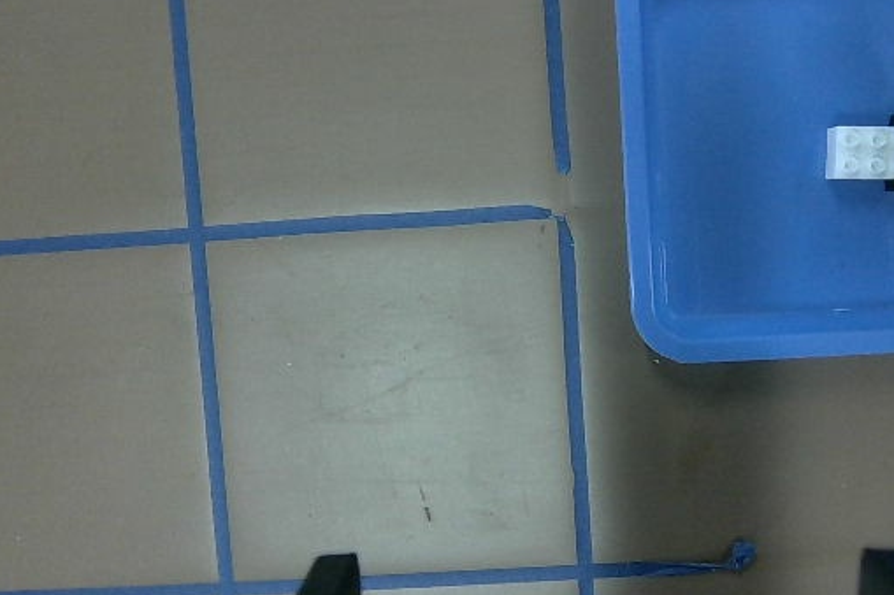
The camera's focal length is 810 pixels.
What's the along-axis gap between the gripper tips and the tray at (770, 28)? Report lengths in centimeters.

37.4cm

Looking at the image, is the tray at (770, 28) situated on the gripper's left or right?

right

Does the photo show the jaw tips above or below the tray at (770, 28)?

below

